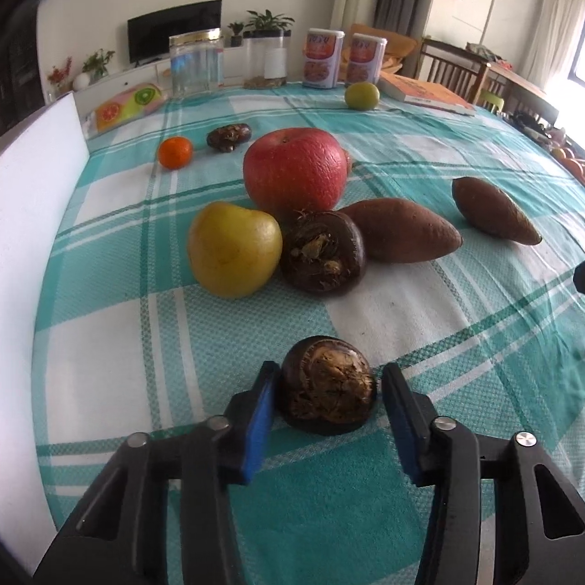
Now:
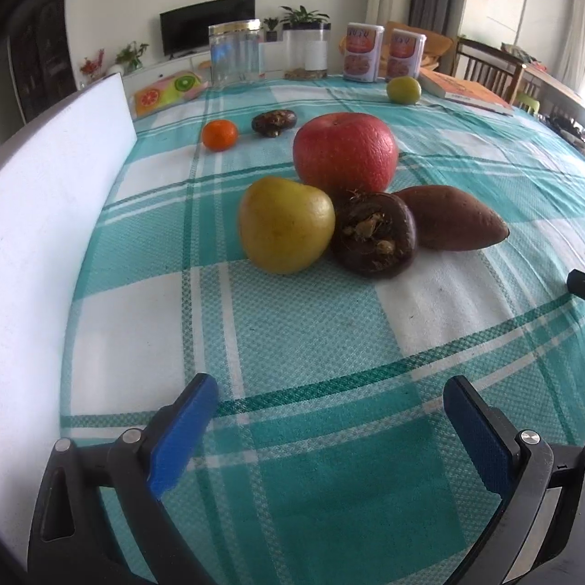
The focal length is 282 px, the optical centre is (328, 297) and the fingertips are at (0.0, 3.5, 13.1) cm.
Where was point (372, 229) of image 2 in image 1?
[319, 250]
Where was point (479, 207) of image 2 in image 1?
[429, 219]
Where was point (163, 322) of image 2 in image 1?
[125, 349]
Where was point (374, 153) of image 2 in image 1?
[321, 170]
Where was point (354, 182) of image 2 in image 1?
[302, 201]
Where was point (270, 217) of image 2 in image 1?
[215, 246]
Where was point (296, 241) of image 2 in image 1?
[243, 268]
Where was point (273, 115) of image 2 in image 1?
[227, 130]
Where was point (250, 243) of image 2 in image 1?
[200, 271]
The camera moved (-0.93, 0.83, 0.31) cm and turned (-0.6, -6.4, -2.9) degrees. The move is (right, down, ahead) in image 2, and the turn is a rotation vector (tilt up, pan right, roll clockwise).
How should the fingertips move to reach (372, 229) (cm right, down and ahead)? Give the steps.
Match in image 1: (319, 250)
Lens distortion: too large to triangulate
Depth ≈ 13.0 cm
Right of the camera = (x - centre x) * depth / focal length = (372 - 328) * 13.0 / 282 = 2.0 cm
Down from the camera = (y - centre y) * depth / focal length = (229 - 297) * 13.0 / 282 = -3.1 cm
Offset = (right, down, depth) - fingertips = (2.0, -3.1, 13.0) - (0.0, 3.5, 13.1) = (2.0, -6.6, -0.1) cm
Between the fingers? no
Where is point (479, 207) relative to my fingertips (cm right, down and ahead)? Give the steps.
Match in image 1: (429, 219)
Lens distortion: too large to triangulate
Depth ≈ 13.8 cm
Right of the camera ≈ 8.5 cm
Down from the camera ≈ -5.1 cm
Offset = (right, down, depth) - fingertips = (8.5, -5.1, 13.8) - (0.0, 3.5, 13.1) = (8.5, -8.6, 0.7) cm
Between the fingers? no
